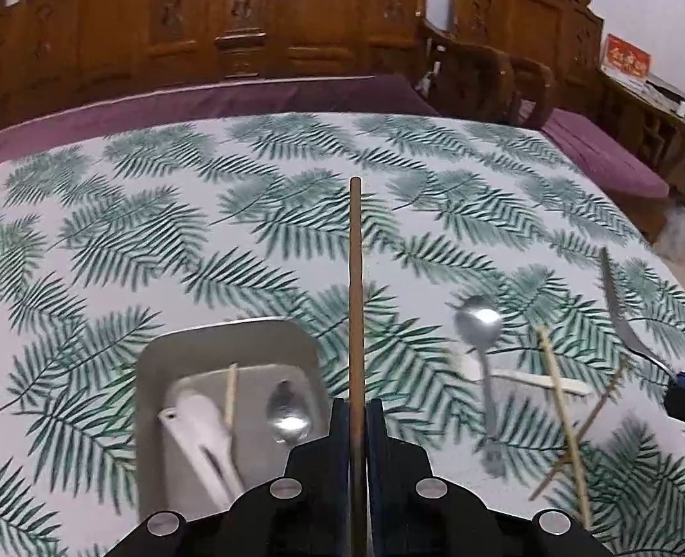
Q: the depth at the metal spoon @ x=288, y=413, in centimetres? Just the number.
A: 24.9
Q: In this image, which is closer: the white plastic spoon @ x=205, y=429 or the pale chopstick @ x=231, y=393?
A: white plastic spoon
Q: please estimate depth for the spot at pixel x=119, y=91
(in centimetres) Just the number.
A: 103.2
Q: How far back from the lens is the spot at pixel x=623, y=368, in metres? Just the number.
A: 0.320
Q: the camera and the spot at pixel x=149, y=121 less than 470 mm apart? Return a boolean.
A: false
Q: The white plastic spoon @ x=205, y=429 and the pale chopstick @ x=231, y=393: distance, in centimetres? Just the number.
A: 4.2
